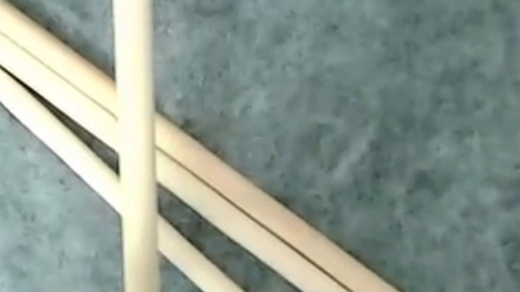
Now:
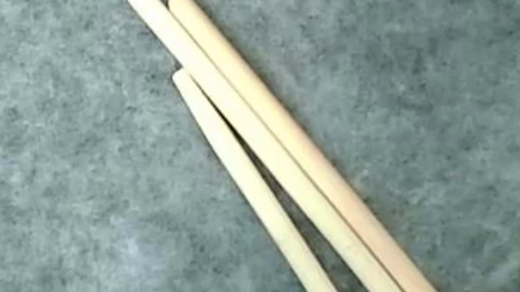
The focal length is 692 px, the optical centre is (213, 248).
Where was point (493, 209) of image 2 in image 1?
[321, 101]
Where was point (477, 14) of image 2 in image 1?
out of view
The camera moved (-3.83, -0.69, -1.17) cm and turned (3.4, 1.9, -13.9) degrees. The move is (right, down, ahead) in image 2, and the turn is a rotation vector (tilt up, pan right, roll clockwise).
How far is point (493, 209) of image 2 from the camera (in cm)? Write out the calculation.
Same point in image 1: (321, 101)
Lens distortion: small
With the camera's turn undone = (321, 101) rotated by (-3.4, -1.9, 13.9) degrees = (324, 171)
Disparity in x = 324 - 493 = -169 px
Pixels from centre = 324 - 213 = 111 px
Depth = (focal length * move right - pixels from centre * move ahead) / disparity = (692 * (-3.83) - 111 * (-1.17)) / (-169) = (-2650.36 - (-129.87)) / (-169) = -2520.49 / (-169) = 14.9 cm
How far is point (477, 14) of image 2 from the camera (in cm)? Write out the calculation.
Same point in image 1: out of view, so can't triangulate
Depth by eye ~ 15.0 cm
